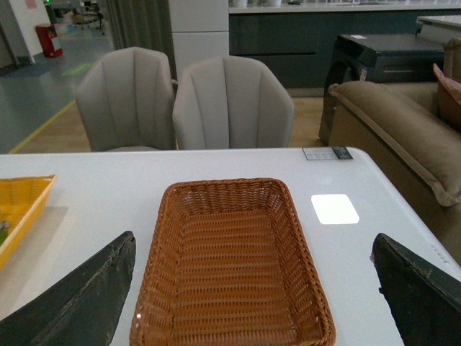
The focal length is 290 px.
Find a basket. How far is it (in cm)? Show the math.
Pixel: (155, 289)
Edges: (147, 262), (312, 262)
Span in pixels = 312 - 147 = 165 px
Real span ≈ 24.0 cm
Distance = focal length * real span / span in pixels = 290 * 24.0 / 165 = 42.2 cm
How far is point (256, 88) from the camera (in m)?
1.126
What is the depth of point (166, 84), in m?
1.248
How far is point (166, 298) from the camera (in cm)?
40.9
